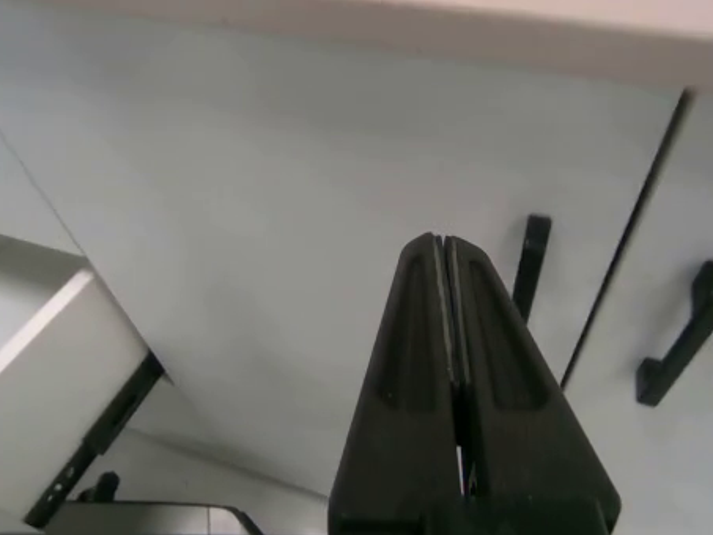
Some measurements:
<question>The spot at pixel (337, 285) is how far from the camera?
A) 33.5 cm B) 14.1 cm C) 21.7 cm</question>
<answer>A</answer>
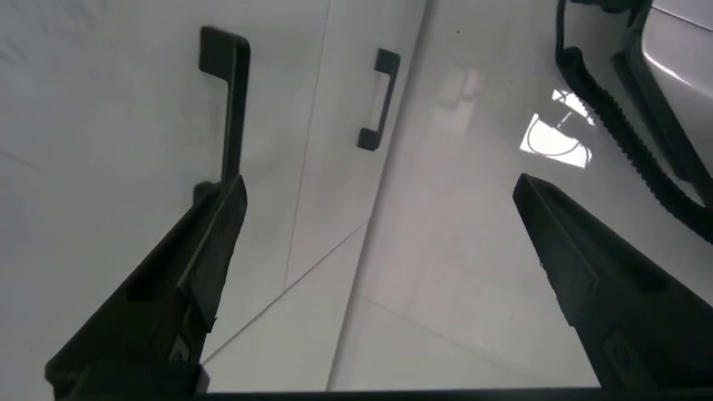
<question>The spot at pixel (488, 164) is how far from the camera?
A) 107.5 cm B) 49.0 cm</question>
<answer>B</answer>
